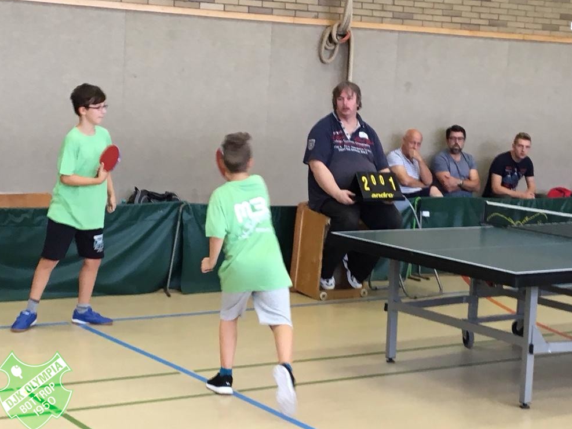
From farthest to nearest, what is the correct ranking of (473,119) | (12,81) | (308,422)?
(473,119), (12,81), (308,422)

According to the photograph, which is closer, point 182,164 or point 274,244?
point 274,244

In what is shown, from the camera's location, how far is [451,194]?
10.7 metres

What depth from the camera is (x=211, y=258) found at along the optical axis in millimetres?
4788

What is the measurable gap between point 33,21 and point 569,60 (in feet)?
23.2

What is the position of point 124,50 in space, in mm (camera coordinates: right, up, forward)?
(-1620, 1652, 9357)

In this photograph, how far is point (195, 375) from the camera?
556 centimetres

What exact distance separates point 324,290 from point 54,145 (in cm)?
308

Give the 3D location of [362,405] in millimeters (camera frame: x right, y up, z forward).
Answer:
(421, -1051, 5125)

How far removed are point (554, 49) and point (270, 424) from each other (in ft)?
29.2

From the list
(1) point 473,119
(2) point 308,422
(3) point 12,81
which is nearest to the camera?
(2) point 308,422

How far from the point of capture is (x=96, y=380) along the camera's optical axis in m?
5.34

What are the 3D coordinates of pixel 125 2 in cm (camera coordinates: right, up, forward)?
(-160, 212, 928)

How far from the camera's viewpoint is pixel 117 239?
310 inches

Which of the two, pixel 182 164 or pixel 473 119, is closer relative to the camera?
pixel 182 164

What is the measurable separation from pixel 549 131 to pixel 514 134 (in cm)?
63

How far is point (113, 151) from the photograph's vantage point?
6403mm

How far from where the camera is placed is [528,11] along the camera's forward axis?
11895 millimetres

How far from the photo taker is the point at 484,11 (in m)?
11.6

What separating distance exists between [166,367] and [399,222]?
3.04 metres

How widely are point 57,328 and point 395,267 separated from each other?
7.93ft

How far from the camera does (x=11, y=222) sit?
739 centimetres

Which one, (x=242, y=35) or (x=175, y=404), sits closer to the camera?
(x=175, y=404)
